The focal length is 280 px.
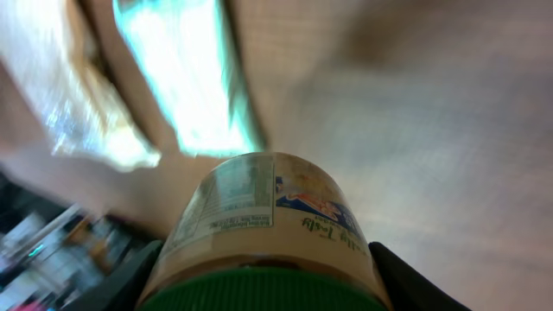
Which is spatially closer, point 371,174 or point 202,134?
point 371,174

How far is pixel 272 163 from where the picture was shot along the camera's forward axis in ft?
0.326

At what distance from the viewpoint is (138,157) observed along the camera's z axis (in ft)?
0.943

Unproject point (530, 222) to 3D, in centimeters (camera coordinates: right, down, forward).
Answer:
(14.3, 3.8, 15.5)

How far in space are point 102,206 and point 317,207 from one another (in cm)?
52.6

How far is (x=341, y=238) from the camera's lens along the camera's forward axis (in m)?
0.074

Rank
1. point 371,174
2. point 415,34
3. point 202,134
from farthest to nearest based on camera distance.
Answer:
point 202,134 > point 371,174 > point 415,34

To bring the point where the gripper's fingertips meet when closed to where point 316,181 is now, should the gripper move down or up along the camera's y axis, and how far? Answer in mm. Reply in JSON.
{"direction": "up", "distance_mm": 25}

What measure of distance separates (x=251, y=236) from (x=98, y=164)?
0.403 m

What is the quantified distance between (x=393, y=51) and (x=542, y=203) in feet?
0.369

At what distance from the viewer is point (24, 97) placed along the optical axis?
0.370m

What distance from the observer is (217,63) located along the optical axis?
0.160m

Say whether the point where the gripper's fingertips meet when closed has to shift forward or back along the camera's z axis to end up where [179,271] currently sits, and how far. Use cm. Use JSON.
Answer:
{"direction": "back", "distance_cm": 3.1}

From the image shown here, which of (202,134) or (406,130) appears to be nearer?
(406,130)

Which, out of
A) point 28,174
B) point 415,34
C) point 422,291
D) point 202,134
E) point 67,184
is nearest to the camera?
point 422,291

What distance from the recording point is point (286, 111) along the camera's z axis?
7.38 inches

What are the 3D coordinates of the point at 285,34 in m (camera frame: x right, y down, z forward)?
(0.006, -0.067, 0.156)

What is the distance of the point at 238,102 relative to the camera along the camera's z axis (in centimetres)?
18.3

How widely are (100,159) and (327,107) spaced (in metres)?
0.339

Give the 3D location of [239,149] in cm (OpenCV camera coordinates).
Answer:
(-2.5, -0.4, 20.0)

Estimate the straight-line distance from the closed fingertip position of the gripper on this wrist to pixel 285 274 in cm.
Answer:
3.6

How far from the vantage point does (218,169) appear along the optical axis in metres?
0.106

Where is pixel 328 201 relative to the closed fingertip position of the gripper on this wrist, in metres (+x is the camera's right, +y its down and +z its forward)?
(0.017, -0.020, -0.007)

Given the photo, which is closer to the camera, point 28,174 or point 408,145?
point 408,145

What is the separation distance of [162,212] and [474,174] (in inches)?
14.08

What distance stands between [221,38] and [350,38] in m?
0.069

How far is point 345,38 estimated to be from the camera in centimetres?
14.3
